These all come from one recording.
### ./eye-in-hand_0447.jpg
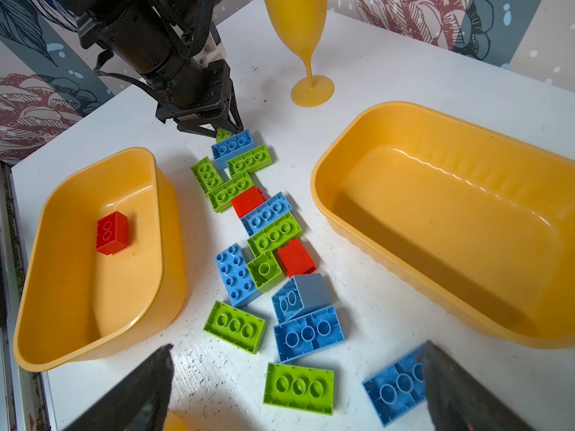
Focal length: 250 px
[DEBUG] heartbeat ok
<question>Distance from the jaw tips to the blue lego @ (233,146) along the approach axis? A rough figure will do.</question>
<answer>Roughly 328 millimeters</answer>
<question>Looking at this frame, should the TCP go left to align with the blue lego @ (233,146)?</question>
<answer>Yep</answer>
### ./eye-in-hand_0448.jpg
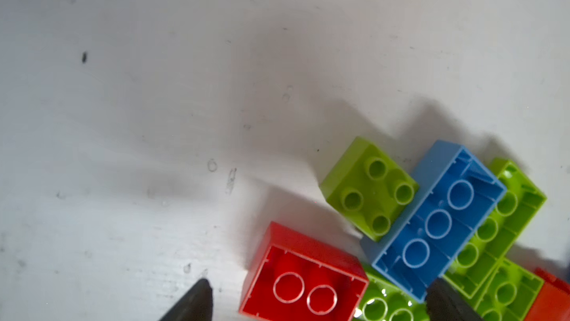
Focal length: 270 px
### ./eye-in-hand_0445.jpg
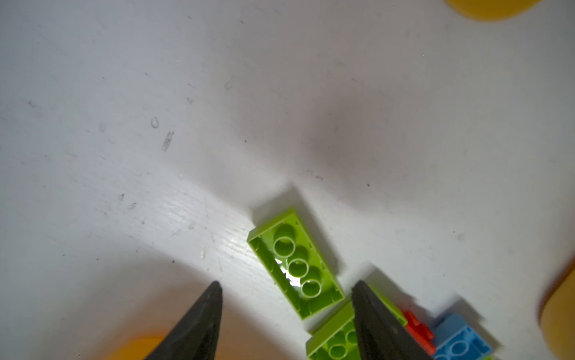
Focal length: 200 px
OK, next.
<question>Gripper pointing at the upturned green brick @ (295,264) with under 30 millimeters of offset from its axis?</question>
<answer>Yep</answer>
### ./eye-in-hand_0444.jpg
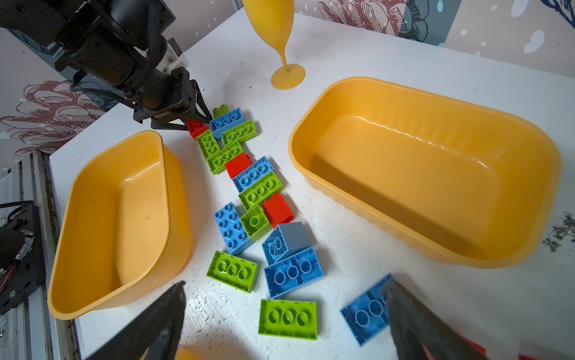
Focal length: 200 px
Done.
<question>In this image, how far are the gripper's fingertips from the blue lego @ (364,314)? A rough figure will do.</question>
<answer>Roughly 152 millimeters</answer>
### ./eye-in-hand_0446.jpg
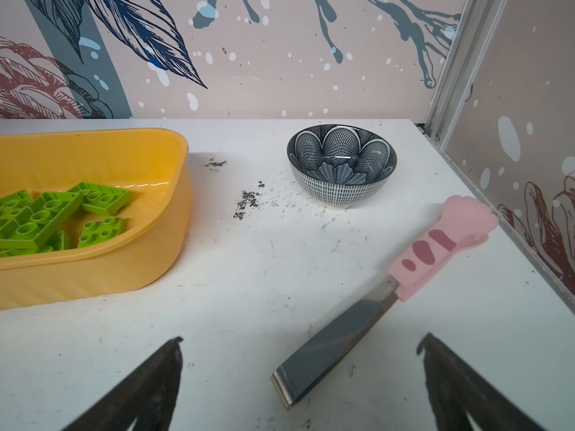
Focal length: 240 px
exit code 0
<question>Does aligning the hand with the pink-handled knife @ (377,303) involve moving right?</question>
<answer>Yep</answer>
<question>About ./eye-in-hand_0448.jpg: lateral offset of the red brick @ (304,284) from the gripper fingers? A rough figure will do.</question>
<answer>5 millimeters left</answer>
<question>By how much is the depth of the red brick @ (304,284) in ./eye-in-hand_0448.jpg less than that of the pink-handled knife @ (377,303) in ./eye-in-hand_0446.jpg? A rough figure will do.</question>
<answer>54 millimeters</answer>
